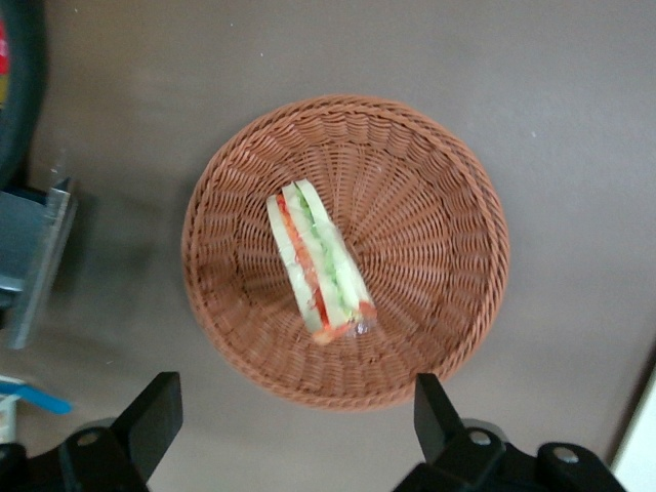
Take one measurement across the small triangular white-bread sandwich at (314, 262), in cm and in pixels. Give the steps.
Real size ≈ 5.0 cm
Edges: (288, 274), (346, 249)
Apparent size = √((346 − 288)² + (274 − 249)²) = 63 px
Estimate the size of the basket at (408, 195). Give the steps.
Real size ≈ 29.1 cm
Edges: (182, 252), (507, 252)
Apparent size = 507 − 182 = 325 px
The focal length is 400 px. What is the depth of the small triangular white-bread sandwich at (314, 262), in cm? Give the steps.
Depth = focal length × real size / apparent size = 400 × 5.0 / 63 = 31.7 cm
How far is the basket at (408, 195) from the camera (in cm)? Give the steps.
Depth = focal length × real size / apparent size = 400 × 29.1 / 325 = 35.8 cm
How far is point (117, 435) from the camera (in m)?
0.112
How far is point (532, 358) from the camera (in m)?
0.421
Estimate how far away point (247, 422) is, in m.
0.464
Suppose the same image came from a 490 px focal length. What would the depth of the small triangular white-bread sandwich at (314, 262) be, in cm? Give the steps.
Depth = focal length × real size / apparent size = 490 × 5.0 / 63 = 38.9 cm
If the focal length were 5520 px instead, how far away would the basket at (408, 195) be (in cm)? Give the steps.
Depth = focal length × real size / apparent size = 5520 × 29.1 / 325 = 494.3 cm
